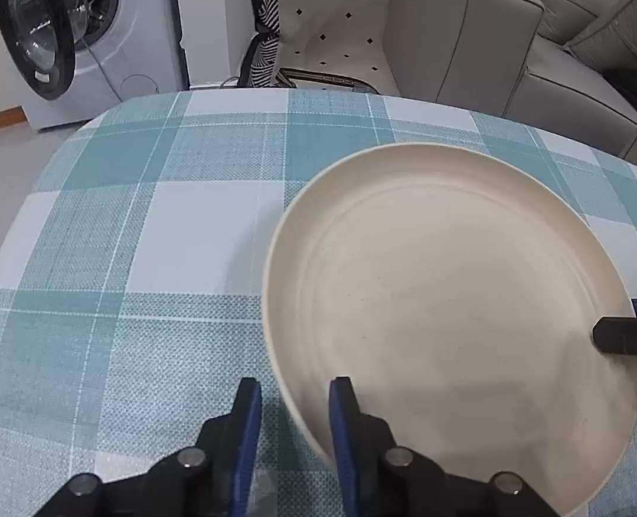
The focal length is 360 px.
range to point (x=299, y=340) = 14.2 centimeters
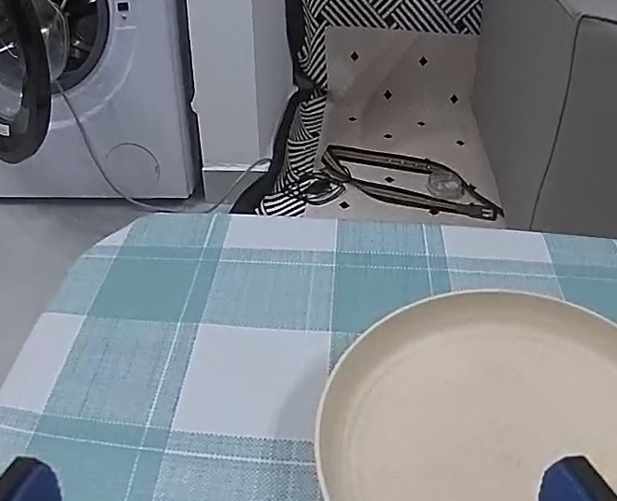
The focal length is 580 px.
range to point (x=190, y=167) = 122.1 centimeters
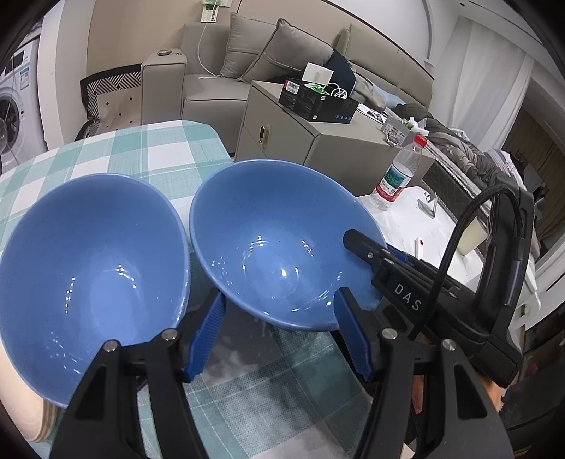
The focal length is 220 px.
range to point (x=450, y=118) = 200.4 centimeters
